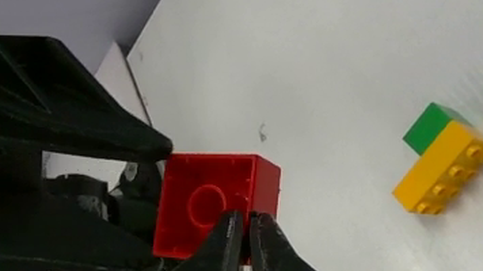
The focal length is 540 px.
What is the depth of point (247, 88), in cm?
53.2
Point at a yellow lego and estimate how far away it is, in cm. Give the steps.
Pixel: (451, 161)
Edge pixels: (406, 209), (478, 131)
Size in the image = sqrt((478 - 406)^2 + (209 - 131)^2) = 106 px
Real size ≈ 6.6 cm
Depth = focal length * real size / size in the image = 540 * 6.6 / 106 = 33.6 cm
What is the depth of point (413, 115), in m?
0.386
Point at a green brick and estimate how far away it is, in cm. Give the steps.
Pixel: (436, 115)
Edge pixels: (406, 140), (455, 111)
Size in the image = sqrt((455 - 406)^2 + (140 - 111)^2) = 57 px
Real size ≈ 3.6 cm
Depth = focal length * real size / size in the image = 540 * 3.6 / 57 = 34.1 cm
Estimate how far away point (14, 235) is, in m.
0.180
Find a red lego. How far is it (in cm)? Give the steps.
Pixel: (206, 186)
Edge pixels: (160, 205), (275, 207)
Size in the image = sqrt((275 - 160)^2 + (207 - 205)^2) = 115 px
Real size ≈ 3.5 cm
Depth = focal length * real size / size in the image = 540 * 3.5 / 115 = 16.4 cm
